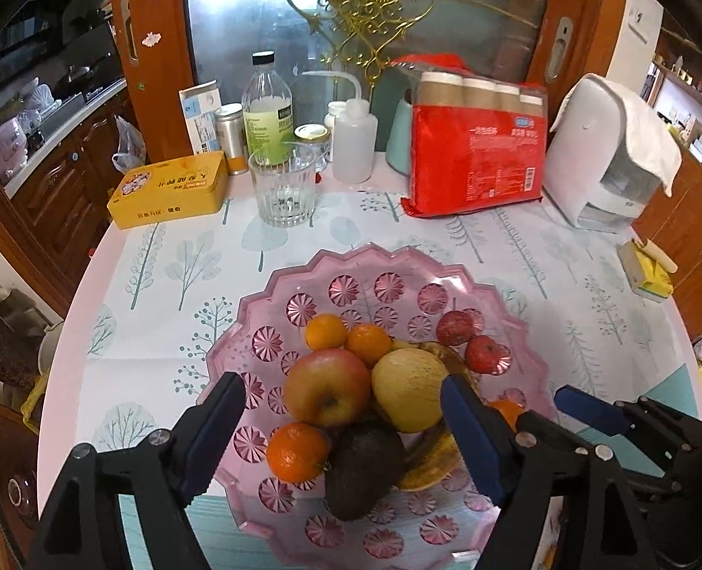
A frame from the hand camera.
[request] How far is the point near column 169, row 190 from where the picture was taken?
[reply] Around 34.9 centimeters.
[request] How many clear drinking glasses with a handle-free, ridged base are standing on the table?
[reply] There is one.
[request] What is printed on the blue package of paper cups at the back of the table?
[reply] The package is red rather than blue, and it has pale Chinese lettering and a barcode on it.
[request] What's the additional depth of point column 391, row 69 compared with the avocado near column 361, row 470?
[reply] Around 24.1 centimeters.
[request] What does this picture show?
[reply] A dark gripper reaches over a pink scalloped dish of assorted fruit on a table with a leaf-patterned cover, with bottles, a glass and packages towards the back.
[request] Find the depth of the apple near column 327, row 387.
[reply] Around 19.9 centimeters.
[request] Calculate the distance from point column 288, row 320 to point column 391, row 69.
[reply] Around 44.7 centimeters.
